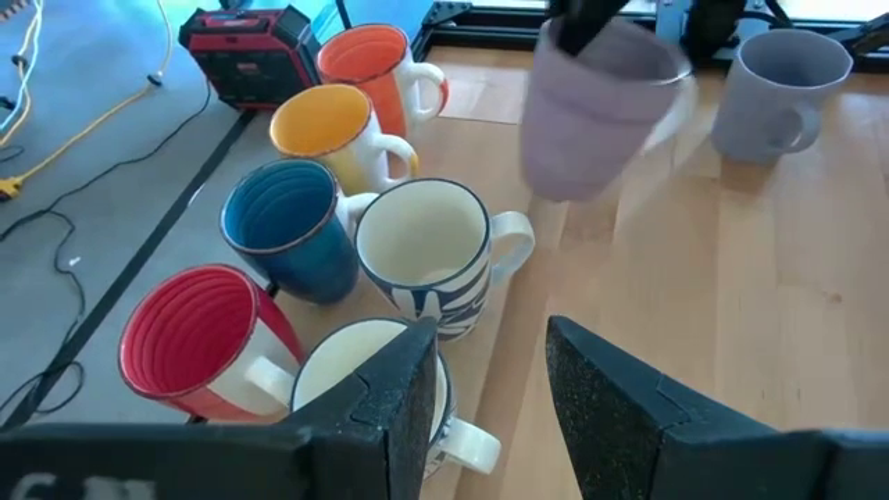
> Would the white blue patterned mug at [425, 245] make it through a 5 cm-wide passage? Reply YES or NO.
NO.
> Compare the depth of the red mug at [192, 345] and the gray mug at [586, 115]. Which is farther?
The red mug.
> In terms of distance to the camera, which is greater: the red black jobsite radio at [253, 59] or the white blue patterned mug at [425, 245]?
The red black jobsite radio.
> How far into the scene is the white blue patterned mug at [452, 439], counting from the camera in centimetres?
22.0 cm.
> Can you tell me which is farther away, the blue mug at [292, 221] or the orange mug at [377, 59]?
The orange mug.
